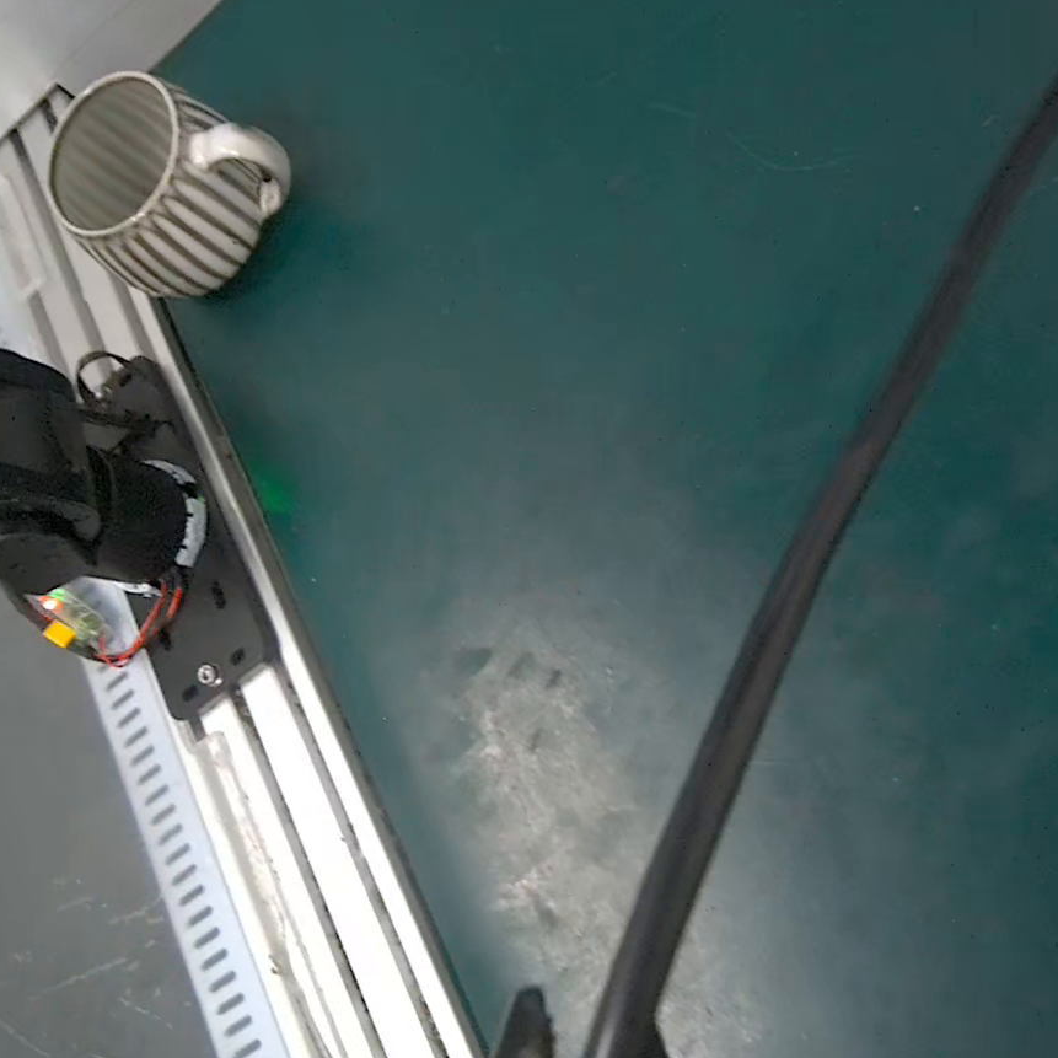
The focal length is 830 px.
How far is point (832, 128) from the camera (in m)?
0.397
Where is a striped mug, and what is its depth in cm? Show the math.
Position in the image: (160, 189)
Endpoints: (55, 136), (261, 241)
Size in pixels = sqrt((261 - 55)**2 + (241 - 136)**2) = 231 px
True size ~ 12.3 cm
Depth = focal length * true size / size in pixels = 830 * 12.3 / 231 = 44.2 cm
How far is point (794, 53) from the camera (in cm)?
40.9
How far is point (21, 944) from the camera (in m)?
0.480
